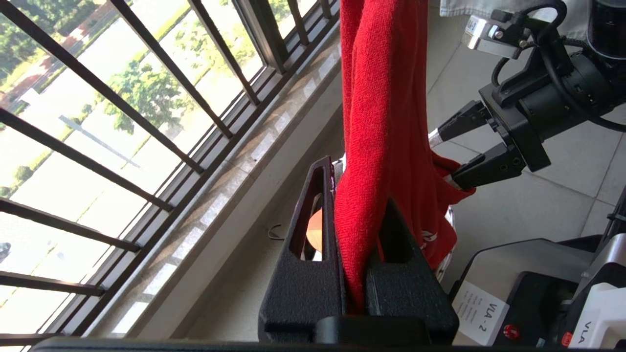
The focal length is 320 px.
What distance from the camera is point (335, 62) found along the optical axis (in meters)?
1.112

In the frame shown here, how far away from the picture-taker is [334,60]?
1115 millimetres

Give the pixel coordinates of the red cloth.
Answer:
(362, 234)
